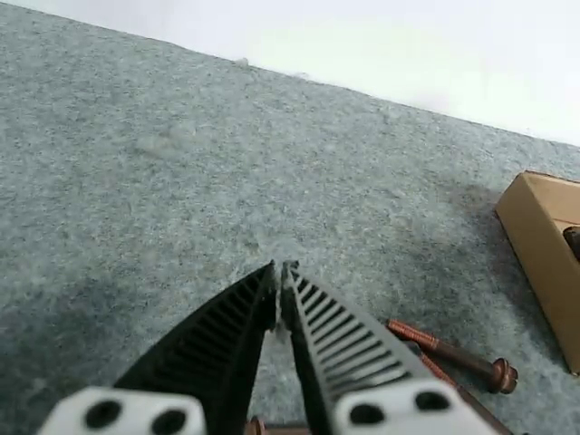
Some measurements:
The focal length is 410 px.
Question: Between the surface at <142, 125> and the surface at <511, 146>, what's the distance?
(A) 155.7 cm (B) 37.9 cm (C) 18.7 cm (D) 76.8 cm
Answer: (B)

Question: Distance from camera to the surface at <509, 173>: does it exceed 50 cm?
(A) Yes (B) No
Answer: (B)

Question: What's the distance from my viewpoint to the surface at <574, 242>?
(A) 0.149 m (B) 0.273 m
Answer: (B)

